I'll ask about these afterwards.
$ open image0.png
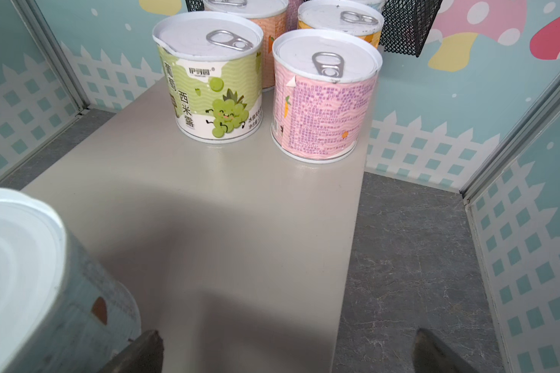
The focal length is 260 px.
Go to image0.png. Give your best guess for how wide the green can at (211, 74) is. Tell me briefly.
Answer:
0.066 m or so.
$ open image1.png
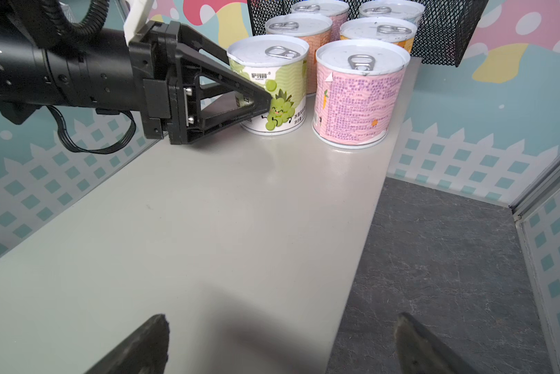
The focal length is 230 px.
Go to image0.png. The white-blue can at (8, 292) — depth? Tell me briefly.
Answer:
About 0.068 m.
